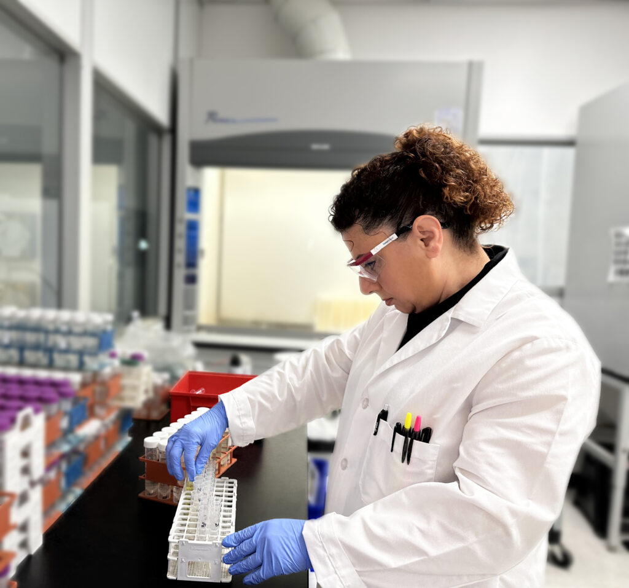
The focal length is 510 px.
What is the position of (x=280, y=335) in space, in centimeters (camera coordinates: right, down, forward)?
(-20, 24, 301)

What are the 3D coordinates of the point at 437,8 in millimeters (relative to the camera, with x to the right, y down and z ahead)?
(752, -1739, 3115)

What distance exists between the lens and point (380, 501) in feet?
2.47

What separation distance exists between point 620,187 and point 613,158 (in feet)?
0.56

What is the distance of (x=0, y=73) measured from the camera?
1479 millimetres

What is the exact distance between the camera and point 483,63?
2.72 m

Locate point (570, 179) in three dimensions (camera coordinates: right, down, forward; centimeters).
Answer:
(162, -72, 323)

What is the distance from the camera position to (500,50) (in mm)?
3131

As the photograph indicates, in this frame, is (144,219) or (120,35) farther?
(144,219)

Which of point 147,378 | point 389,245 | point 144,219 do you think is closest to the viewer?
point 389,245

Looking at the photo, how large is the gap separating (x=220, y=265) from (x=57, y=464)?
1.73 meters

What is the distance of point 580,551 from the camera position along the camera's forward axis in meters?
2.39

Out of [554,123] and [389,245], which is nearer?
[389,245]

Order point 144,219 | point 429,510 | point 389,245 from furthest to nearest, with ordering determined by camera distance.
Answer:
1. point 144,219
2. point 389,245
3. point 429,510

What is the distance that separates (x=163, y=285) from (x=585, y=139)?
8.53 ft

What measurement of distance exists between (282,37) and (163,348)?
210cm

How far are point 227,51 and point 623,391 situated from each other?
2.96m

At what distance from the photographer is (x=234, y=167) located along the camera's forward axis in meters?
2.83

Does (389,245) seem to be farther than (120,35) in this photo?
No

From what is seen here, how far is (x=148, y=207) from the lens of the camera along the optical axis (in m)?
2.89

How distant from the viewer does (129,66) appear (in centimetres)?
225

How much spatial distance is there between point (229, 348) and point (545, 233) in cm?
213

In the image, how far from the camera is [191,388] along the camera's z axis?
4.10ft
